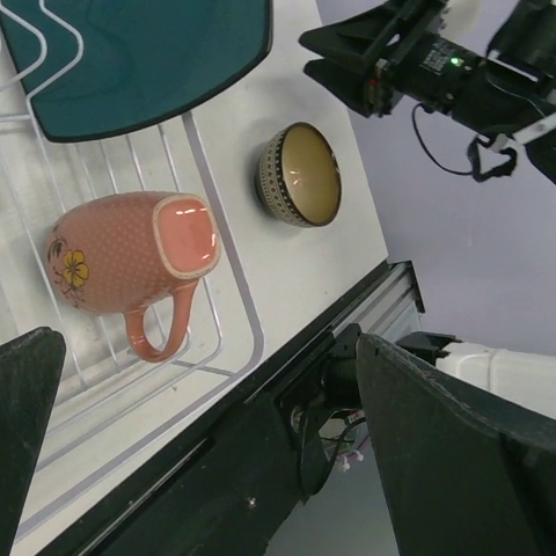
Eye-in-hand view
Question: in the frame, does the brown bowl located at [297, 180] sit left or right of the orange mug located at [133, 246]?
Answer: right

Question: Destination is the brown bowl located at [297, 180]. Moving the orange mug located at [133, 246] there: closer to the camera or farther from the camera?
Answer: farther

